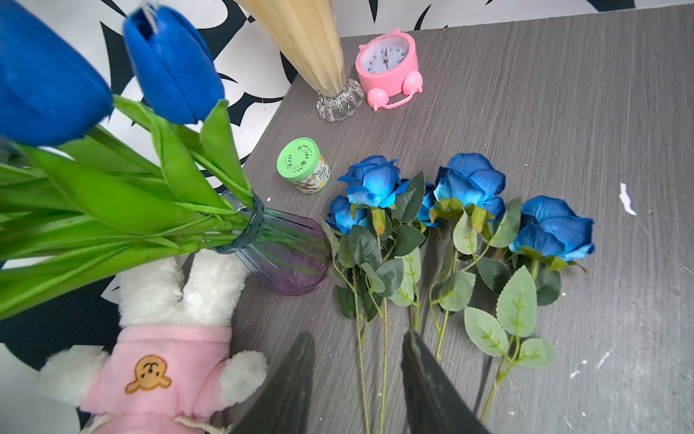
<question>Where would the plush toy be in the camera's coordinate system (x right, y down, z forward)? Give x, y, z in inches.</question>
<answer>[-7.6, 6.5, 10.0]</answer>
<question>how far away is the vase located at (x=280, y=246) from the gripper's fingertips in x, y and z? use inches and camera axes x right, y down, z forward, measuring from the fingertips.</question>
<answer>[-2.9, -0.6, 5.8]</answer>
